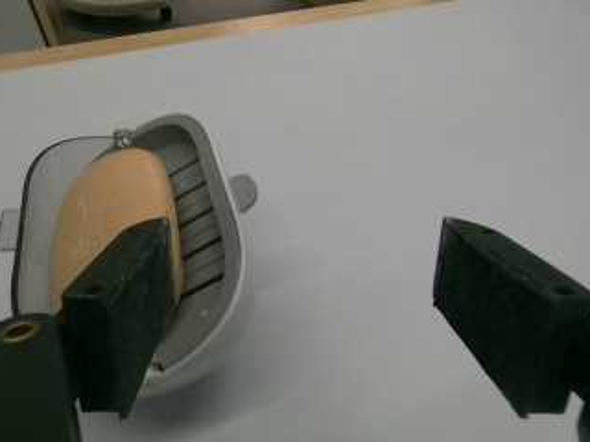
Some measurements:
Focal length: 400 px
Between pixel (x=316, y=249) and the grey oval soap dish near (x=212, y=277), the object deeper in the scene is pixel (x=316, y=249).
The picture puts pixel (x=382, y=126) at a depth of 299 millimeters.
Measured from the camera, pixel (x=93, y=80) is 309 millimeters away.
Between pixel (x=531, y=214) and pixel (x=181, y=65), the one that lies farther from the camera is pixel (x=181, y=65).
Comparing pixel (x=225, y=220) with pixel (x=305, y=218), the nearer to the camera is pixel (x=225, y=220).
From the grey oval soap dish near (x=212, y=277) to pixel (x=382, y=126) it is 194 millimeters.
